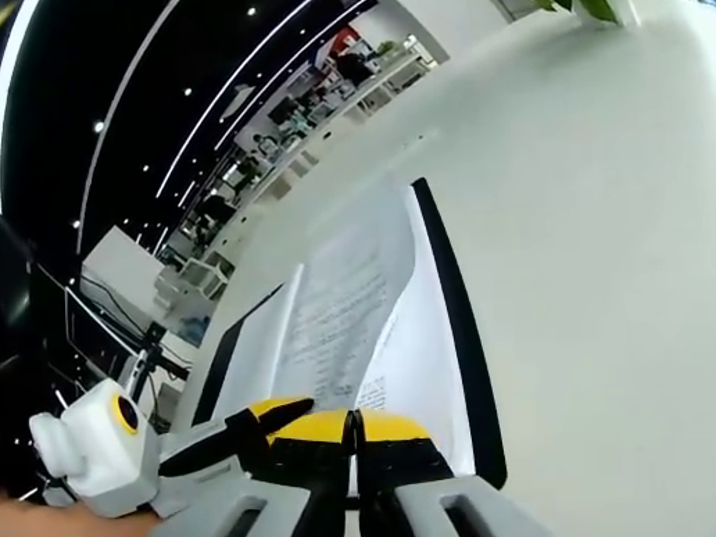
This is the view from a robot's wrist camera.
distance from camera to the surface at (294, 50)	190 in
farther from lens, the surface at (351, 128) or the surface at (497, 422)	The surface at (351, 128)
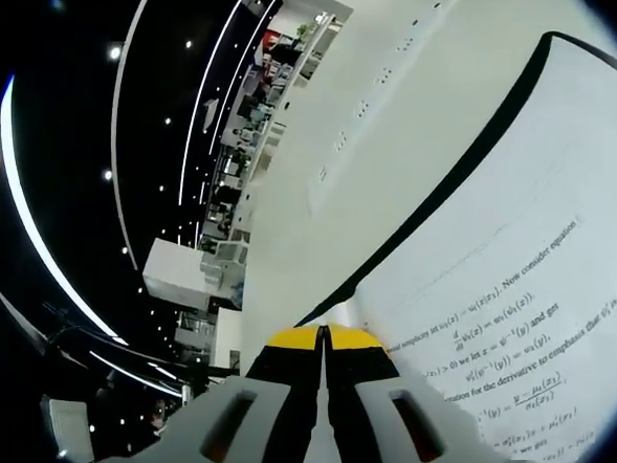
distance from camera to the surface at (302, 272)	9 in
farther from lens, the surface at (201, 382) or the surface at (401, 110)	The surface at (201, 382)
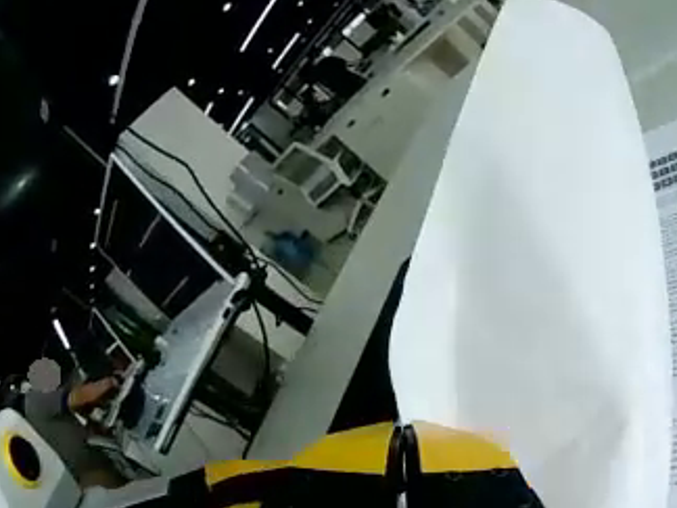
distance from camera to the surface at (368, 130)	111 in
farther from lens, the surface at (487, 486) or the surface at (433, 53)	The surface at (433, 53)
